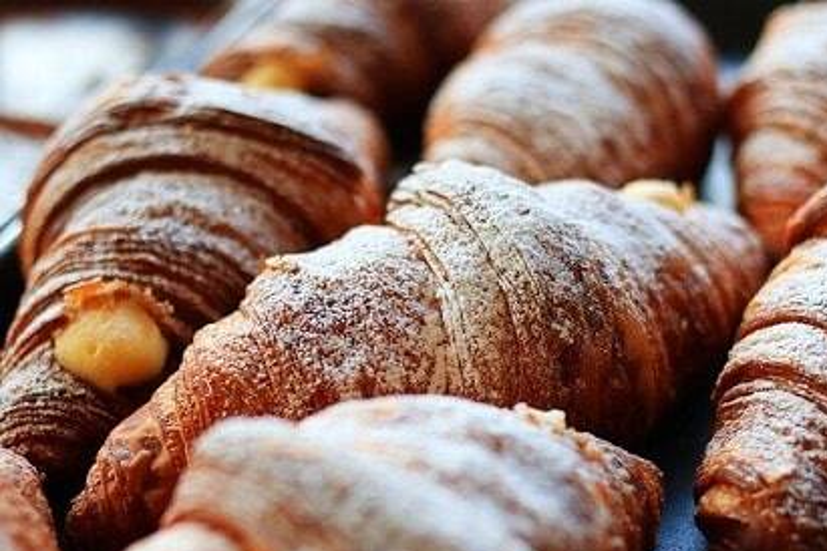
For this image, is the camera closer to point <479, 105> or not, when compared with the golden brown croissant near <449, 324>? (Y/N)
N
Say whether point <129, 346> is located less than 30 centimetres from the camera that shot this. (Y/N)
N
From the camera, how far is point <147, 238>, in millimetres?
The camera is 454 millimetres from point <147, 238>.
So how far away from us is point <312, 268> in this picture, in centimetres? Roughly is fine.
Looks like 42 centimetres.
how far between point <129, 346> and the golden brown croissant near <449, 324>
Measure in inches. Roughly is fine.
3 inches or so.
